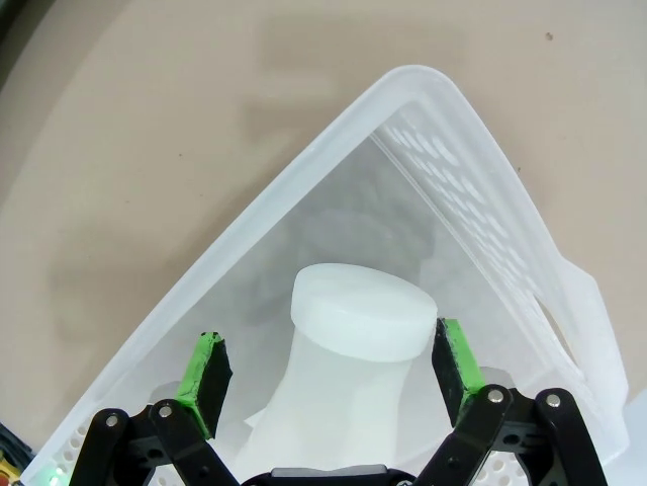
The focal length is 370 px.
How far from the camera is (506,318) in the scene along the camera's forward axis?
170mm

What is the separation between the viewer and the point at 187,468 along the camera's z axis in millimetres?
71

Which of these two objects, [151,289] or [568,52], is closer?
[568,52]

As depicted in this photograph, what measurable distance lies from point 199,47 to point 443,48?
0.300ft

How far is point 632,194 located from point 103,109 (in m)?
0.25

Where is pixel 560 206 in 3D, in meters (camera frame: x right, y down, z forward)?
(0.109, -0.021, 0.145)

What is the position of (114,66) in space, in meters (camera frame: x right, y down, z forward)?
(-0.085, -0.075, 0.118)

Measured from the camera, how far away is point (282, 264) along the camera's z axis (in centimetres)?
15.5

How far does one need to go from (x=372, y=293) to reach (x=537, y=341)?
0.13 m

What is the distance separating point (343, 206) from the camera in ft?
0.47

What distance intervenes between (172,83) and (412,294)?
0.389 feet

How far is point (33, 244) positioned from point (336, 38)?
17.6 centimetres

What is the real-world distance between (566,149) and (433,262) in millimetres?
81

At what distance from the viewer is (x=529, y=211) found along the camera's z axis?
6.9 centimetres

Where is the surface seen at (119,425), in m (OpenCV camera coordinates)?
(-0.056, 0.048, 0.082)

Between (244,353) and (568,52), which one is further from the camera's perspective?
(244,353)

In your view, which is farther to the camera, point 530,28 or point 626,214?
point 626,214

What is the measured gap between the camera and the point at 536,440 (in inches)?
3.21

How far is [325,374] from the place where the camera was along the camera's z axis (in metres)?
0.11

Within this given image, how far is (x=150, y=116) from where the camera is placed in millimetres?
128

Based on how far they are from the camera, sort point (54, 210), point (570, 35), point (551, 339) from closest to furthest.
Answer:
point (570, 35) → point (54, 210) → point (551, 339)

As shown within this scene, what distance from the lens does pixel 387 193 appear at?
0.14 m

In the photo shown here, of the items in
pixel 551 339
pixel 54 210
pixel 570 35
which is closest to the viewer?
pixel 570 35
